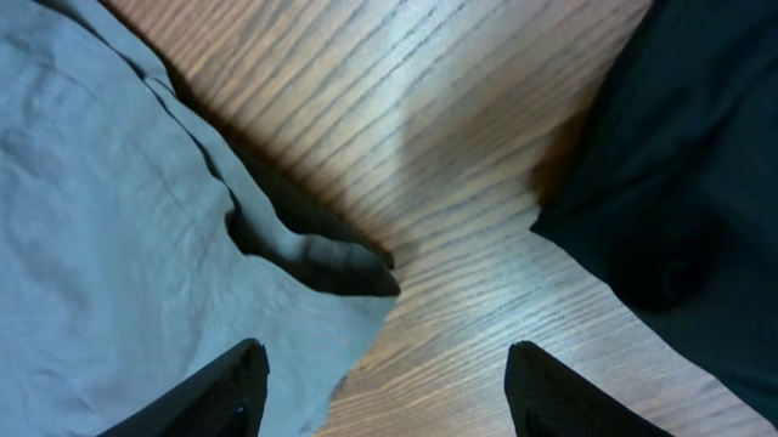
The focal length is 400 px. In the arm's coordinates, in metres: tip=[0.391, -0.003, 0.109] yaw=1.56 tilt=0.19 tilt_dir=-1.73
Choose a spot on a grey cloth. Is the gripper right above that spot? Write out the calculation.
Grey cloth: at (158, 268)
Where the gripper would land: (429, 198)
Error right in the image ≈ -0.169 m
Error up in the image ≈ -0.059 m
Image right, in the arm's axes = (cos(yaw), sin(yaw)) = (cos(1.56), sin(1.56)) = (0.011, 1.000)
Image up, in the arm's axes = (-sin(yaw), cos(yaw)) = (-1.000, 0.011)
Move = error right × image right + error up × image up = -0.169 × (0.011, 1.000) + (-0.059) × (-1.000, 0.011) = (0.057, -0.170) m
Target = tip + move = (0.391, -0.003) + (0.057, -0.170) = (0.448, -0.173) m
Distance to move = √(0.057² + (-0.170)²) = 0.179 m
Lined up (within 0.02 m)? 0.179 ≥ 0.02, so no
